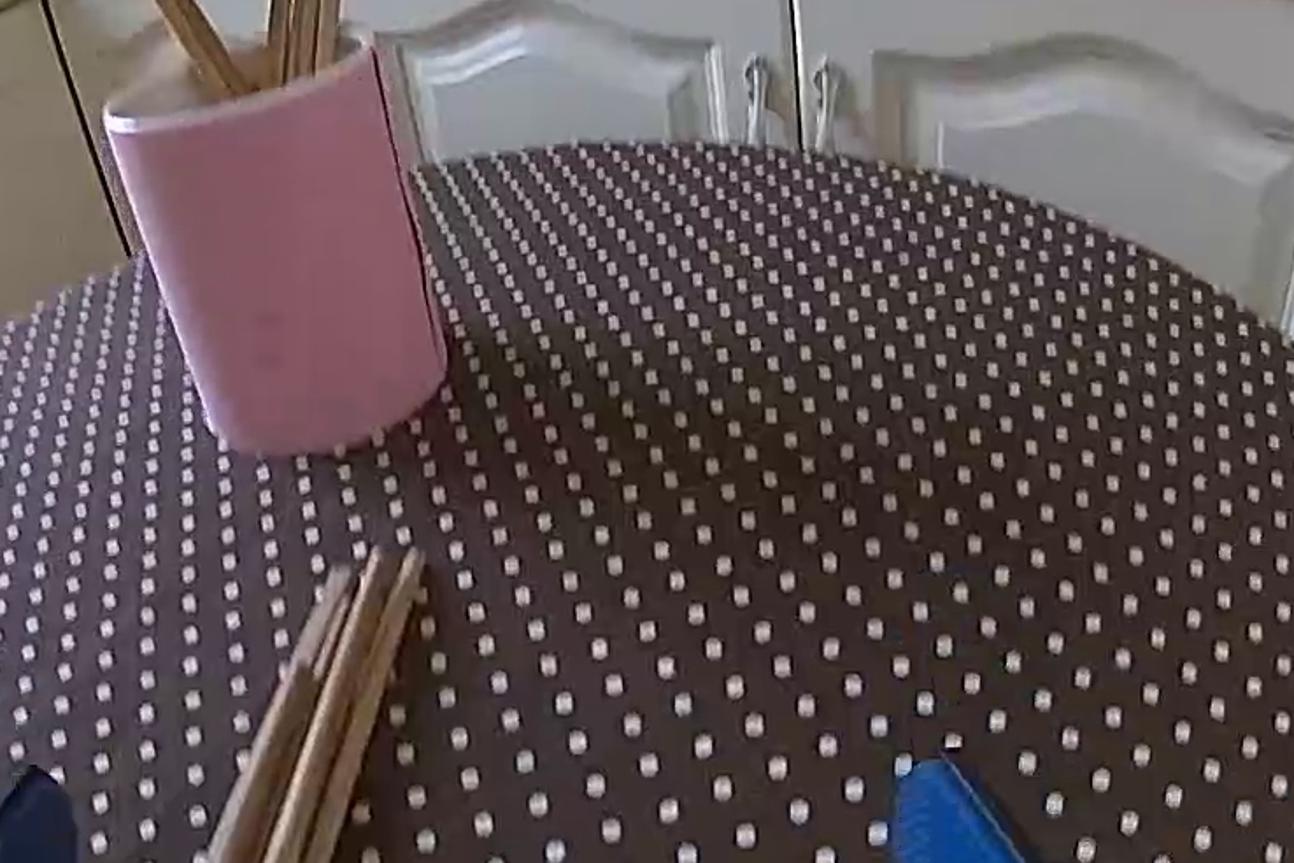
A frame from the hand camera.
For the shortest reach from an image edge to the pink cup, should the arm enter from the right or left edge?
left
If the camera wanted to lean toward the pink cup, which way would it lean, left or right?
left
